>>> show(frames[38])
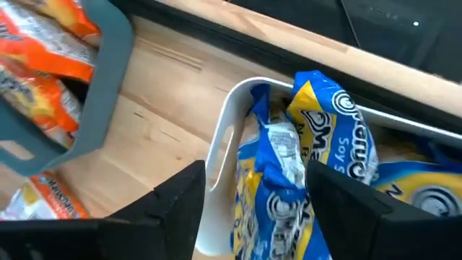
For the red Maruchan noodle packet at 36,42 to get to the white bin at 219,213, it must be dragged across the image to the right.
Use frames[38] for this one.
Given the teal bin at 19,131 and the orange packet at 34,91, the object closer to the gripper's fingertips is the orange packet.
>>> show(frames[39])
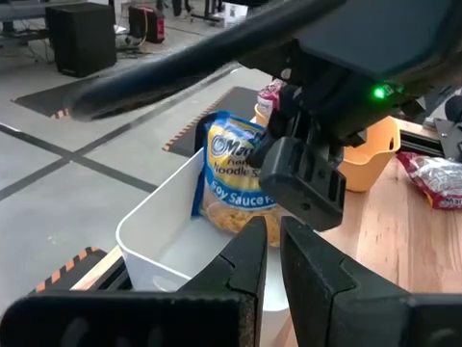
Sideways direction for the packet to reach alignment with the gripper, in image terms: left.
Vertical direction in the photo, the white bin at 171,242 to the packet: up.
